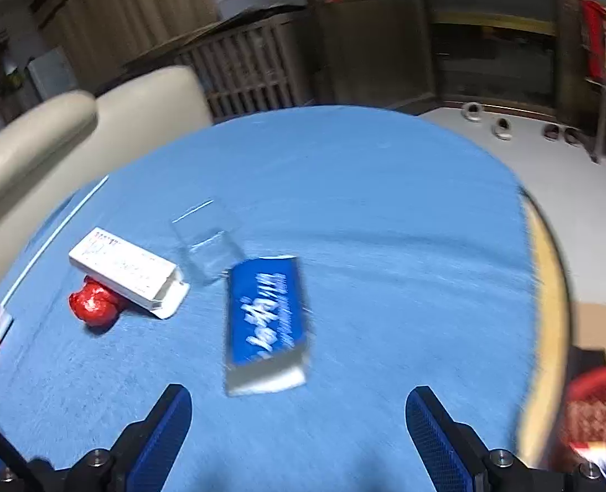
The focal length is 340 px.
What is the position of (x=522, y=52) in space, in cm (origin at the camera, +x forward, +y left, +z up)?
(184.4, -160.7, 150.8)

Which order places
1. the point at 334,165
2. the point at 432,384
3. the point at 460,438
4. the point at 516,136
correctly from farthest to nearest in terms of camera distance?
1. the point at 516,136
2. the point at 334,165
3. the point at 432,384
4. the point at 460,438

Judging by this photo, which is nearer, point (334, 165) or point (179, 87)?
point (334, 165)

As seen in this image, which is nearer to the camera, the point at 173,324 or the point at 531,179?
the point at 173,324

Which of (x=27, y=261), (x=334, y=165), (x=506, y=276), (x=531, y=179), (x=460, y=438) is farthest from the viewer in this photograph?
(x=531, y=179)

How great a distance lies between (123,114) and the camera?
736mm

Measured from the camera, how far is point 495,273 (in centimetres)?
23.5

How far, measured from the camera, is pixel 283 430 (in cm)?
18.3

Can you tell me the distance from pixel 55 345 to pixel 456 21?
267.1cm

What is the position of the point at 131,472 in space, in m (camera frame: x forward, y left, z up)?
(0.060, 0.041, -0.053)

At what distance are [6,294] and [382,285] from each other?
598 millimetres

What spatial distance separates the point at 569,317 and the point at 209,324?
0.28 meters

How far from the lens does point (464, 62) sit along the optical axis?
6.981 feet

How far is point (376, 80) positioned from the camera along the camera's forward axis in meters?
1.87

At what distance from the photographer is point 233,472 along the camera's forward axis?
167mm

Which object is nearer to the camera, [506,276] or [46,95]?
[506,276]

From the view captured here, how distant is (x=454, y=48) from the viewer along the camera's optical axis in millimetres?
2088

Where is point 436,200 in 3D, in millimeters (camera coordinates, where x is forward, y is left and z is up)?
(323, -133, 48)

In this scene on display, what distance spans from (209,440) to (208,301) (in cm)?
12.7

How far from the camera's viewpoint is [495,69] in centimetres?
205.4

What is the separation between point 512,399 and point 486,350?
0.127ft

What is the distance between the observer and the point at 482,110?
208.7 cm

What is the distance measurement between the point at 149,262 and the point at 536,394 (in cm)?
32.0
